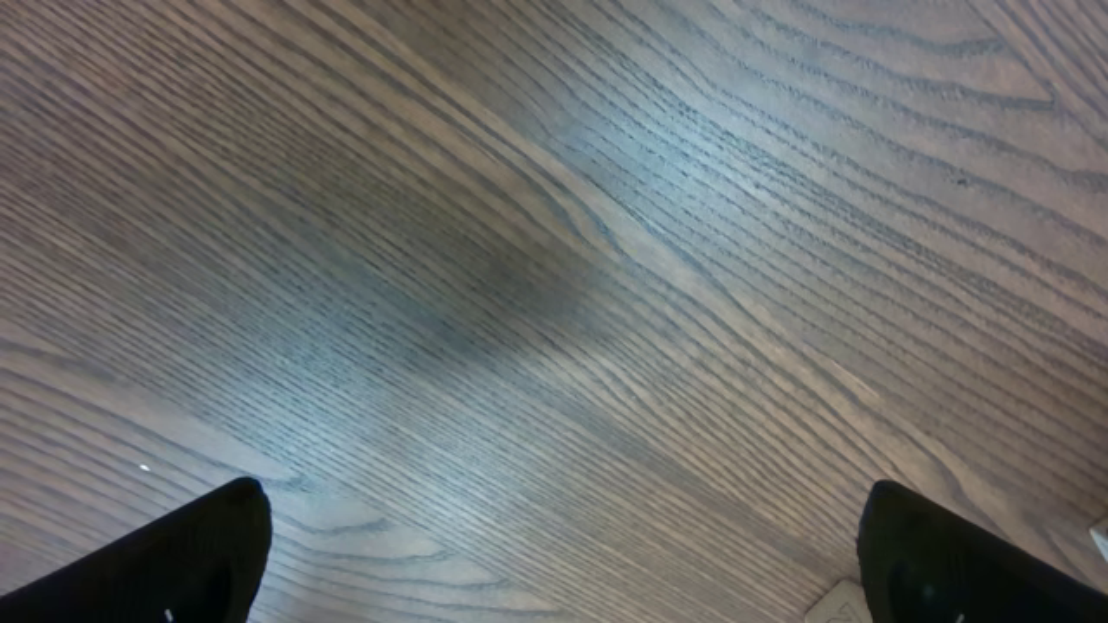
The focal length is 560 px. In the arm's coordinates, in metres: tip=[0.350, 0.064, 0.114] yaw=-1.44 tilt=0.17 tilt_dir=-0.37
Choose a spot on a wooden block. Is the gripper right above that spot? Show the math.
Wooden block: pixel (843, 596)
Where the gripper would land: (528, 304)
Error right in the image ~ 0.151 m
Error up in the image ~ -0.151 m
Image right, in the arm's axes = (cos(yaw), sin(yaw)) = (cos(-1.44), sin(-1.44)) = (0.130, -0.991)
Image up, in the arm's axes = (-sin(yaw), cos(yaw)) = (0.991, 0.130)
Move = error right * image right + error up * image up = 0.151 * (0.130, -0.991) + (-0.151) * (0.991, 0.130) = (-0.130, -0.169) m
Target = tip + move = (0.350, 0.064) + (-0.130, -0.169) = (0.220, -0.105) m
Distance to move = sqrt((-0.130)**2 + (-0.169)**2) = 0.213 m
Lined up (within 0.02 m)? 0.213 >= 0.02, so no
